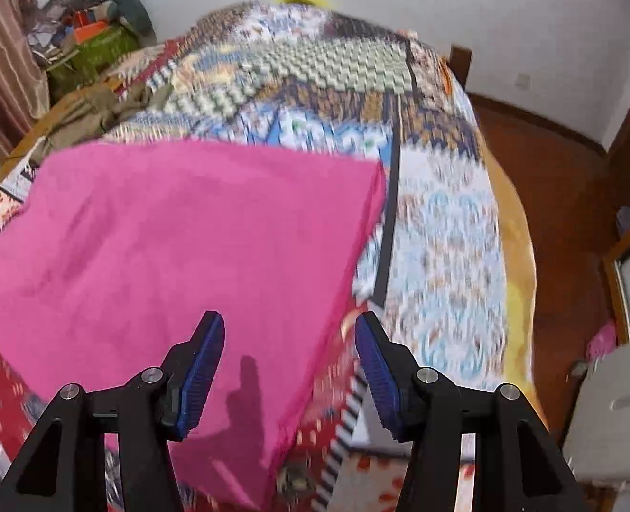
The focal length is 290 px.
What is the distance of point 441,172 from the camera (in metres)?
0.255

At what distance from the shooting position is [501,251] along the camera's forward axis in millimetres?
212

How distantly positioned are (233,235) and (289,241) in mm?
39

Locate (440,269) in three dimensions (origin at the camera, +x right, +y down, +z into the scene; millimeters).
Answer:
(92, 10, 202)

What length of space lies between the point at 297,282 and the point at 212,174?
0.114m

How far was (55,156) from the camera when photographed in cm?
20.7

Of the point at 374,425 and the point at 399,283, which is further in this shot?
the point at 399,283

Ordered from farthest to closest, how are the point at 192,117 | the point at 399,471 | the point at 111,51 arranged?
the point at 111,51 → the point at 192,117 → the point at 399,471

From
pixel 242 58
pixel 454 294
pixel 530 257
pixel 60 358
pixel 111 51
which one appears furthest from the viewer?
pixel 111 51

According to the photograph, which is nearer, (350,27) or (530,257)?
(530,257)

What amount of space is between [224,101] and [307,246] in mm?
228

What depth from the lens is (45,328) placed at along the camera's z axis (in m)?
0.118

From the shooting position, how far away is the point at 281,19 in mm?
535

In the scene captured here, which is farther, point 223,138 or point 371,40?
point 371,40

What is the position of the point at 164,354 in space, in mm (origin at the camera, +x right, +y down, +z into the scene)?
(-80, 54, 137)

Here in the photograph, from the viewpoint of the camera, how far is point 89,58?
2.971 feet

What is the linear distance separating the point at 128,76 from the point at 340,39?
2.426 ft

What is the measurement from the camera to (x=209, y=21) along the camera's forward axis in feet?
1.789

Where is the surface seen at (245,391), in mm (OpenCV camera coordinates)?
(-37, 76, 148)

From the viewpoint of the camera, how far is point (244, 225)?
19.9 cm

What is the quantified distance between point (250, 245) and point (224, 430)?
0.118 m

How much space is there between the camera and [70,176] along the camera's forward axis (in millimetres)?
191

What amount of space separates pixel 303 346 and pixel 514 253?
0.217 metres
